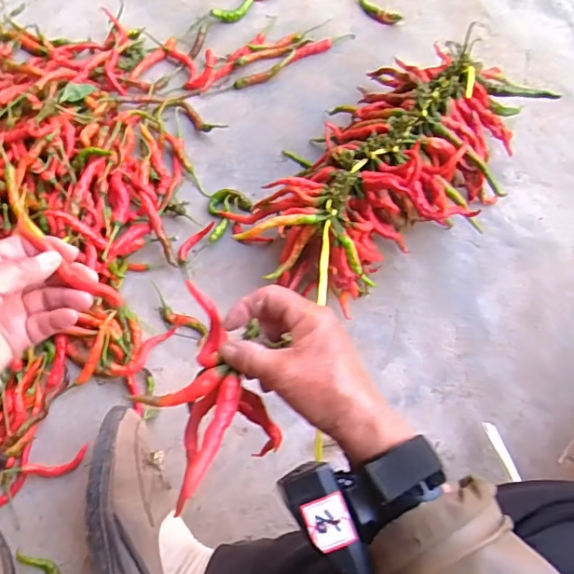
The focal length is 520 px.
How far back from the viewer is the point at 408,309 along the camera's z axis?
597 millimetres

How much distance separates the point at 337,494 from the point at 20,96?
571mm

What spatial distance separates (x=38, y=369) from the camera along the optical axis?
55.6 centimetres

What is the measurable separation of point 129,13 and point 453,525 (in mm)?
737

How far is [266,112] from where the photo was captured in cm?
67.9

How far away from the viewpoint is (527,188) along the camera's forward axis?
64.7cm

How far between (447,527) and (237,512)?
0.305 m

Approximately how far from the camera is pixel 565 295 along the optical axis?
60.3 cm

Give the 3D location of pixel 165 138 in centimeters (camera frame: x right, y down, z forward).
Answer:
(-14.9, -18.3, 64.1)

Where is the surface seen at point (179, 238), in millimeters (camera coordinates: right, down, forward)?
(-128, -58, 622)

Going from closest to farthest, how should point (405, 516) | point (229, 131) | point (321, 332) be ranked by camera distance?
point (405, 516), point (321, 332), point (229, 131)

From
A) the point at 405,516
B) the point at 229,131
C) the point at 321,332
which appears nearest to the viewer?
the point at 405,516

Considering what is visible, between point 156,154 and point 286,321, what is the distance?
0.387m

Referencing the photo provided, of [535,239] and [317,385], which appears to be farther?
[535,239]

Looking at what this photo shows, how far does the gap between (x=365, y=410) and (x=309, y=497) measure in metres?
0.060

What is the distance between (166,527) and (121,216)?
332mm

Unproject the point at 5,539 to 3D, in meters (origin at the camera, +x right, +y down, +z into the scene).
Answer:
(-0.277, 0.249, 0.515)

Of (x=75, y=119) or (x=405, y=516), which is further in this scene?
(x=75, y=119)

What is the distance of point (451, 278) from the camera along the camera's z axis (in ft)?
2.006

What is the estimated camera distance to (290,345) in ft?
1.089

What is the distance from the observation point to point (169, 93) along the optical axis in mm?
679

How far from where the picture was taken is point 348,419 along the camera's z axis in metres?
0.308

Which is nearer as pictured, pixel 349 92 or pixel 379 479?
pixel 379 479
